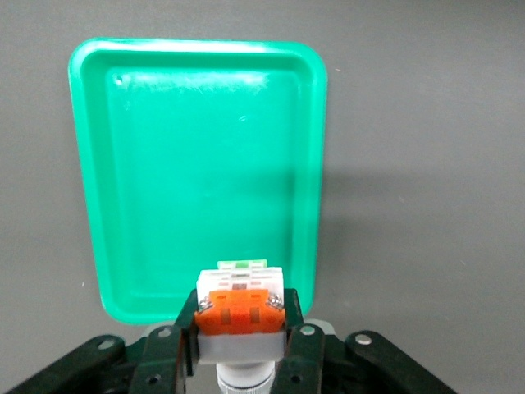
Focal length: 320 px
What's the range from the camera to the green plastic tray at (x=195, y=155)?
Around 37.4 centimeters
